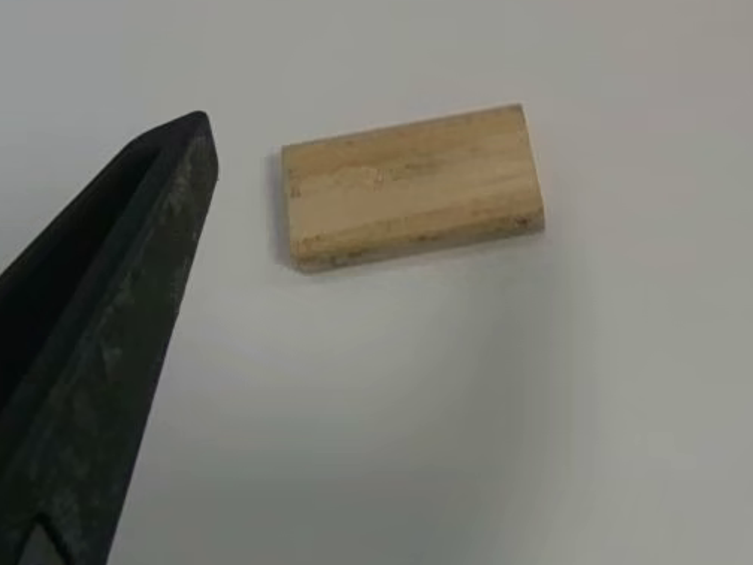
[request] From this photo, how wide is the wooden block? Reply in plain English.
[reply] For the wooden block, the width is 3 cm.
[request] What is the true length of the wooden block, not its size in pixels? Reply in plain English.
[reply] Physically, the wooden block is about 6 cm in length.
